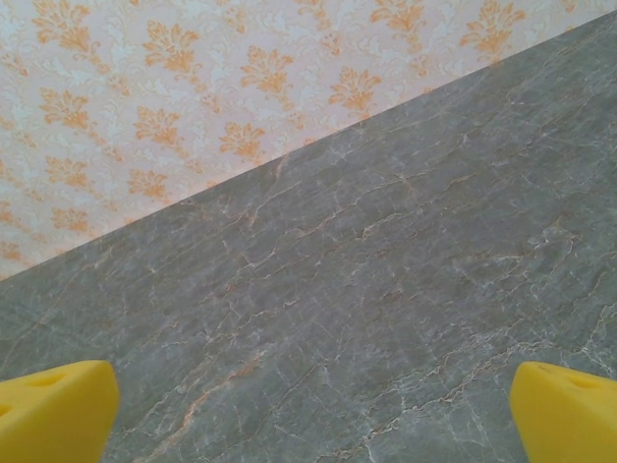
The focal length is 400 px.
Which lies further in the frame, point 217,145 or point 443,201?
point 217,145

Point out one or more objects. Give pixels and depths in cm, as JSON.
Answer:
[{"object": "grey desk", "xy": [339, 295], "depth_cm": 33.1}]

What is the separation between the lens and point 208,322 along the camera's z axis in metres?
0.380

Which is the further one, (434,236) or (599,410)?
(434,236)

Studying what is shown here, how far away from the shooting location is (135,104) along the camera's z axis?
1.395ft

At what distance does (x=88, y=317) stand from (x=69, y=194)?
0.546 feet

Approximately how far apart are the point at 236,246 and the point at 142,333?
0.133 metres

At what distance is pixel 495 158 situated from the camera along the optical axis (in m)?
0.338

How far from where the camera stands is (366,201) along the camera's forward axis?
37.7cm

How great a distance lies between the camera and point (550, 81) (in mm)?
357

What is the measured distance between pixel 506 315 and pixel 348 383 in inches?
4.66

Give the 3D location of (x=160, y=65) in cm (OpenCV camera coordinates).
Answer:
(-14.8, -16.5, 39.5)

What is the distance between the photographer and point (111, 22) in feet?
1.188

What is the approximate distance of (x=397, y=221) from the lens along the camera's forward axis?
0.347m

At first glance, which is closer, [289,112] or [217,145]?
[289,112]

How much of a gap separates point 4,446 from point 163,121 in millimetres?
427

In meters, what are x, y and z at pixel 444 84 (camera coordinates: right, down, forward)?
(0.145, -0.156, 0.420)

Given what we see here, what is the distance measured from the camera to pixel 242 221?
1.448 ft
